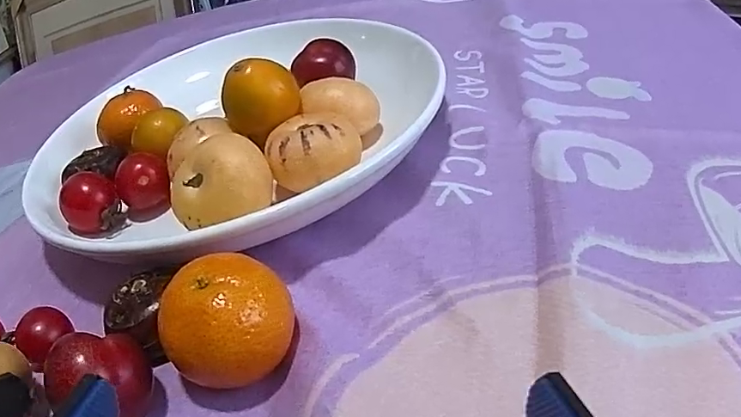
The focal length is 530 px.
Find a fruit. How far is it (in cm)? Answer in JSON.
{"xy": [226, 315], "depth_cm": 16.4}
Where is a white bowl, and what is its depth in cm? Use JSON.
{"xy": [397, 64], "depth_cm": 30.9}
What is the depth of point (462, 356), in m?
0.174
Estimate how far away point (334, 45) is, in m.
0.303
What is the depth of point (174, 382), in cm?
19.2
